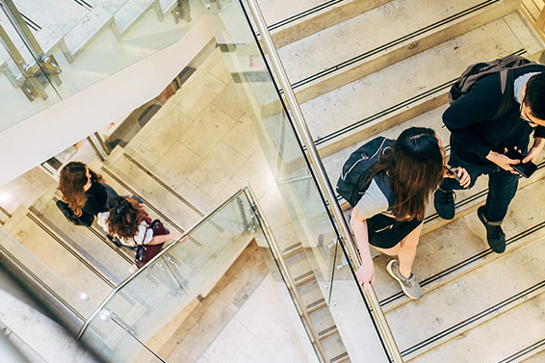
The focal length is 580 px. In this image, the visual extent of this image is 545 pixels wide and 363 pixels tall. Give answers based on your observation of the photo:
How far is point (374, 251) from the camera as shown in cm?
402

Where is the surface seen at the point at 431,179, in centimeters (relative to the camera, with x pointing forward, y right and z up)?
(281, 77, 1)

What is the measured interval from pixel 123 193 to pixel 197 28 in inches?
137

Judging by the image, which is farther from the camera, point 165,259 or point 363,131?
point 165,259

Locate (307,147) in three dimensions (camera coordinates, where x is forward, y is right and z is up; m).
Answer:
(3.39, 0.20, 0.20)

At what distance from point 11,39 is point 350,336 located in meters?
3.12

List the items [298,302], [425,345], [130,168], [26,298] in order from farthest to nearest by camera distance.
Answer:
1. [130,168]
2. [298,302]
3. [425,345]
4. [26,298]

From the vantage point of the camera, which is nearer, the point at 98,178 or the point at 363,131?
the point at 363,131

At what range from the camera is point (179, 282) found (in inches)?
234

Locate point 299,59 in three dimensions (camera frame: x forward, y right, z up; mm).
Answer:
(4209, 199, 887)

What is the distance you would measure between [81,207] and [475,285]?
317cm

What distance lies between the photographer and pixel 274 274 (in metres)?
7.11

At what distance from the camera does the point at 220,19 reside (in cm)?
444

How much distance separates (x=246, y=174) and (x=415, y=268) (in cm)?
366

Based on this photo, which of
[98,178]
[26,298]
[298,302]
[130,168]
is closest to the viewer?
[26,298]

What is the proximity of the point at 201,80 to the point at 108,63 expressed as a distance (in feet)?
12.7

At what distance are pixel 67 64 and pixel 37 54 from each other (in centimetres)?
24

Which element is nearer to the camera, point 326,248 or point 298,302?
point 326,248

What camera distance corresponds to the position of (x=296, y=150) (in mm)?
3792

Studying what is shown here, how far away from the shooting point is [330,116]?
418 centimetres

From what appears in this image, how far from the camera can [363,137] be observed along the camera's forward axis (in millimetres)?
4218

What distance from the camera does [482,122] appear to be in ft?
10.5

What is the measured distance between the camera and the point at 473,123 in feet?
10.4
